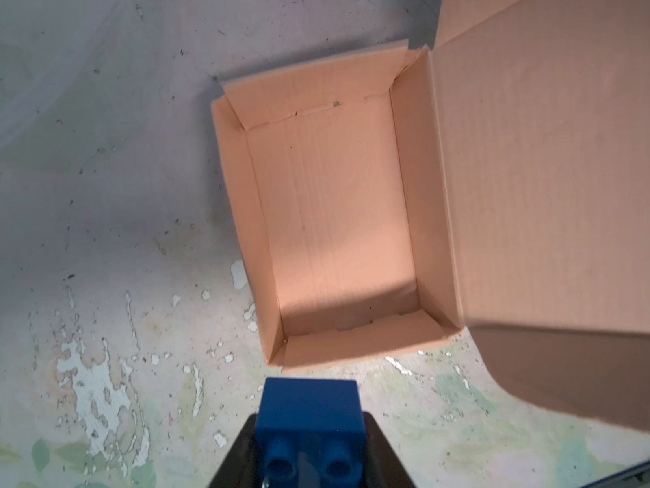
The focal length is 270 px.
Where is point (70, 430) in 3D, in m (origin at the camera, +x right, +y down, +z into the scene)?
(-0.211, 0.142, 0.201)

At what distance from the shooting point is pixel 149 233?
0.636 feet

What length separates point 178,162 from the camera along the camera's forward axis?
0.629 ft

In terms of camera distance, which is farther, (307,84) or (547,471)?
(547,471)

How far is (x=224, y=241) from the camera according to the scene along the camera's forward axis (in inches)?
7.66

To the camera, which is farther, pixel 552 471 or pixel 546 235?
pixel 552 471

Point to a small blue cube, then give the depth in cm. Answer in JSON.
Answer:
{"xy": [308, 406], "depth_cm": 8.0}

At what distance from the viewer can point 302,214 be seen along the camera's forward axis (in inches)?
7.63

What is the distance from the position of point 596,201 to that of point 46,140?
0.32 metres

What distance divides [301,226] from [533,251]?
130 millimetres

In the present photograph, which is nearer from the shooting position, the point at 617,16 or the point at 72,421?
the point at 617,16

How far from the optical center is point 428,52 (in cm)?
15.3

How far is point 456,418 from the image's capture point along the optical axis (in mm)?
203

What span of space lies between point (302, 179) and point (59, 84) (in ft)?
0.59

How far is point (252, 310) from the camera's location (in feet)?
0.65

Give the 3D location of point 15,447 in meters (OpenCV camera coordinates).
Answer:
(-0.262, 0.159, 0.201)

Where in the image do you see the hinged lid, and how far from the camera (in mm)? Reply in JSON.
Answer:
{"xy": [562, 169], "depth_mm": 127}

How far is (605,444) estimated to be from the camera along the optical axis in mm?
206

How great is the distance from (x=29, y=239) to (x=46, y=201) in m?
0.03
